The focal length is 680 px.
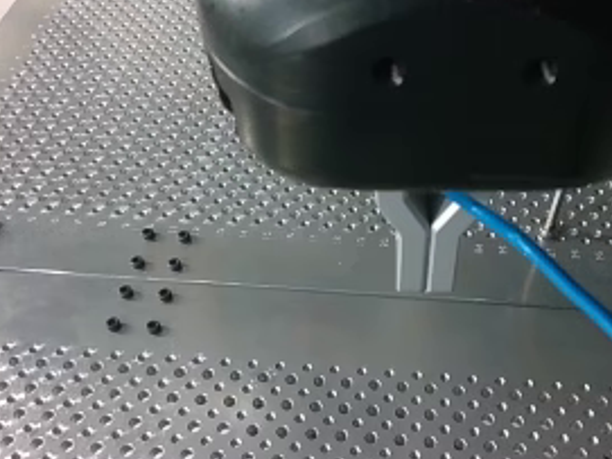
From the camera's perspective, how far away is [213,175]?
637 mm

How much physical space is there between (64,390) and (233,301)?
0.132 meters

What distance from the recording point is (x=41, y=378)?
0.507m

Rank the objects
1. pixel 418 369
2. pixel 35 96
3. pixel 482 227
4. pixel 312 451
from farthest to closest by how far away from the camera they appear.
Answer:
pixel 35 96 > pixel 482 227 > pixel 418 369 > pixel 312 451

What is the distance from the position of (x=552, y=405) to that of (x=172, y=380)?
268mm

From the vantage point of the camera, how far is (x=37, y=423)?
0.484 meters

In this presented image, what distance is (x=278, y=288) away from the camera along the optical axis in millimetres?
547

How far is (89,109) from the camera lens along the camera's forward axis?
70.8 centimetres

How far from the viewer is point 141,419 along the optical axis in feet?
1.580

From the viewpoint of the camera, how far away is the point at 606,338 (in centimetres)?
49.8

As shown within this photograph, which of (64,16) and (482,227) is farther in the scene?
(64,16)

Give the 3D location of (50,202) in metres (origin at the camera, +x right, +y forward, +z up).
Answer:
(-0.220, 0.625, 0.023)

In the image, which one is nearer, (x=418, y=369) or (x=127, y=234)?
(x=418, y=369)

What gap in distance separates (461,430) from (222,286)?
8.51 inches

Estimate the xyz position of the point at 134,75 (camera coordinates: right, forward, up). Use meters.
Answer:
(-0.177, 0.742, 0.160)

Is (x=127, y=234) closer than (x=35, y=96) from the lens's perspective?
Yes

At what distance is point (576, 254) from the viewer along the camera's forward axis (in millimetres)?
553

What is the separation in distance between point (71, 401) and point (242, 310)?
133 mm

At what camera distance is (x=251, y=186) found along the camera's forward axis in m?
0.625

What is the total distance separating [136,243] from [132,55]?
10.68 inches

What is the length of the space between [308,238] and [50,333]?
208 millimetres

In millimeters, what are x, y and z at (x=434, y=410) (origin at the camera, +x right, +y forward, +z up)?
(89, 469, -126)

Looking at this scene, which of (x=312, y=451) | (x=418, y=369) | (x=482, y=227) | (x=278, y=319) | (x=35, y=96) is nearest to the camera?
(x=312, y=451)
